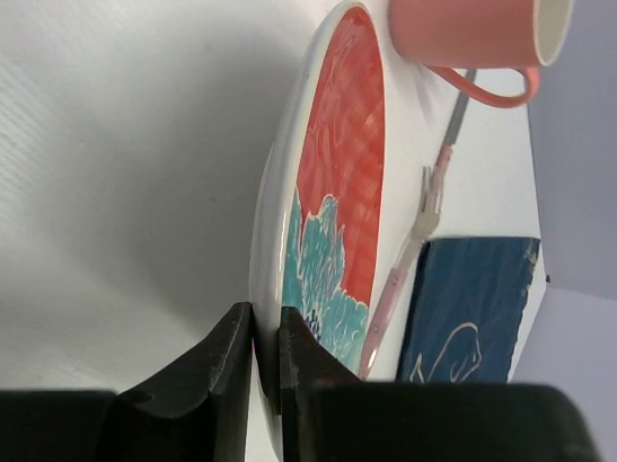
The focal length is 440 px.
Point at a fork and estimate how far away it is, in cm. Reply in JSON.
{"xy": [425, 225], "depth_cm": 41.8}
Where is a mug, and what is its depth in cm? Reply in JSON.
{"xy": [444, 26], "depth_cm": 28.8}
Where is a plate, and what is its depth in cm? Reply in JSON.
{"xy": [313, 265], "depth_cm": 21.6}
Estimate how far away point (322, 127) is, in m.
0.198
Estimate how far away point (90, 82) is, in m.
0.176
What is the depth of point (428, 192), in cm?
41.6
